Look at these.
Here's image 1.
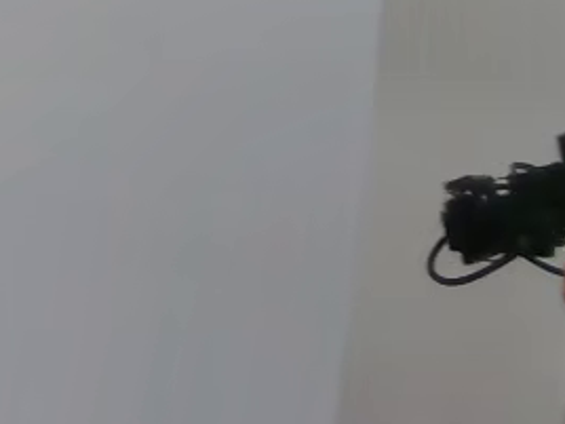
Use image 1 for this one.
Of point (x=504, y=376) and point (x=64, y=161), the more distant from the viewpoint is point (x=504, y=376).
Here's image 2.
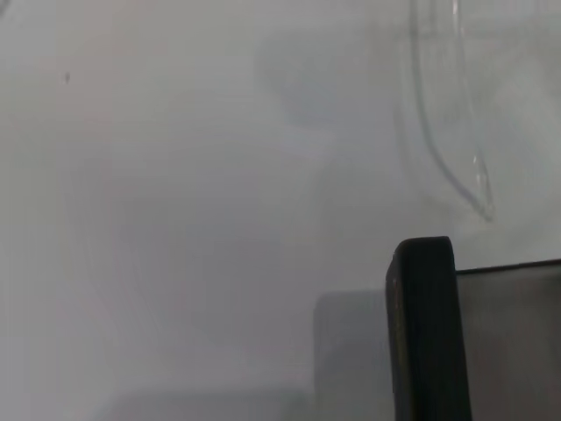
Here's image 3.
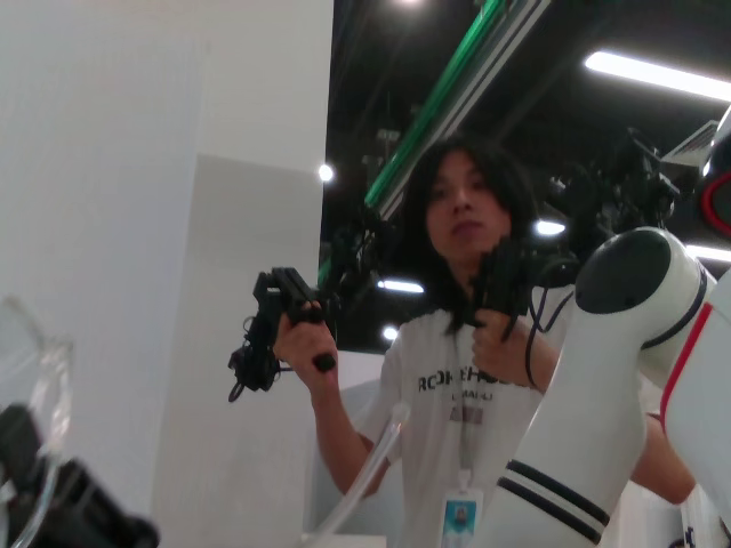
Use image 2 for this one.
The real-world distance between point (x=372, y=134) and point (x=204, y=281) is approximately 0.1 metres.
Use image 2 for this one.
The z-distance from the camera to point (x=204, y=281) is 0.3 metres.
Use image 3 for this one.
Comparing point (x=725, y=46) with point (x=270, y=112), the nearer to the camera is point (x=270, y=112).
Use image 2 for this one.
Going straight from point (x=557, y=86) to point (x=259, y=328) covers 0.2 metres.
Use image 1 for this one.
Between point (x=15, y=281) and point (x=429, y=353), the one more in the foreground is point (x=15, y=281).
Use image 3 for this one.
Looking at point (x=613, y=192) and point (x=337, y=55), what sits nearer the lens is point (x=613, y=192).
